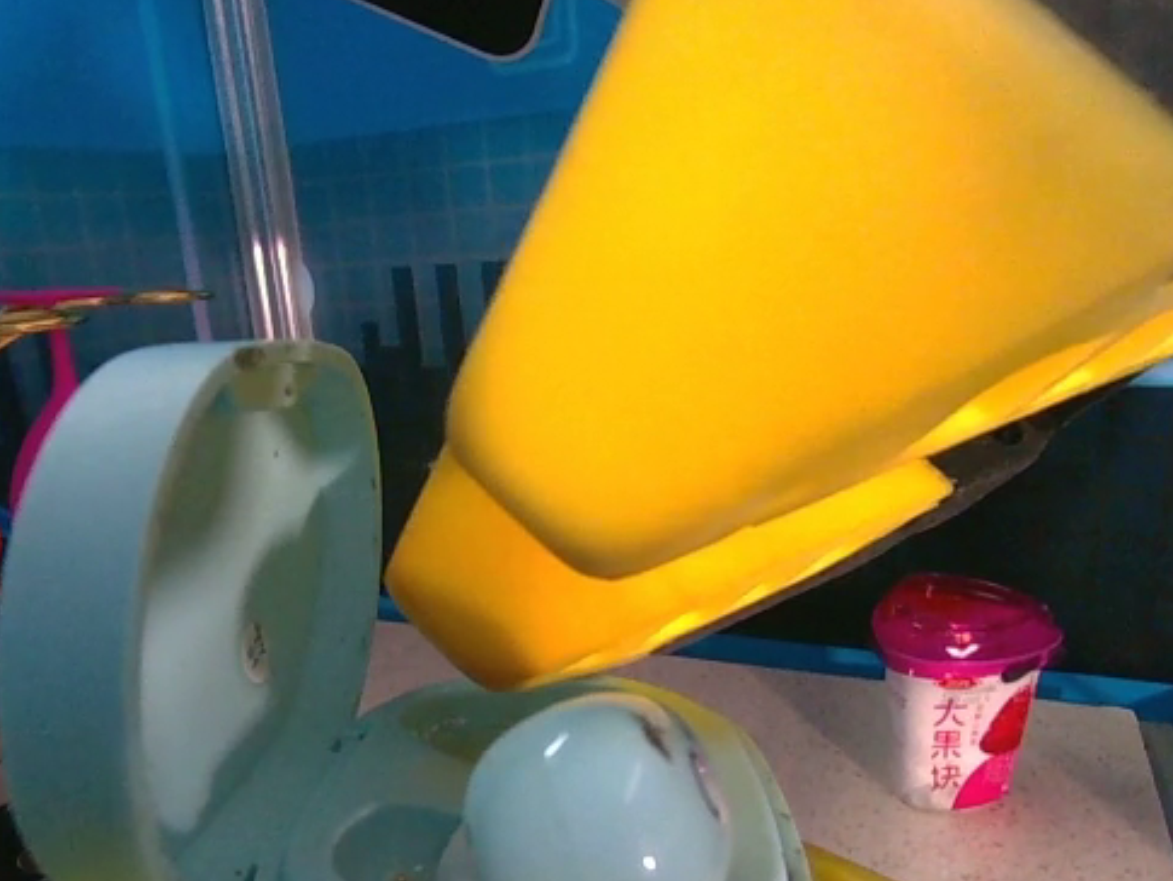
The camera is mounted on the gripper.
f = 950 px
Checking: how far is the earbud from my camera right now?
Answer: 5.8 cm.
Check the length of the lid seen at (x=937, y=623).
Answer: 9.0 cm.
Estimate depth: the lid seen at (x=937, y=623).
Answer: 48.7 cm.
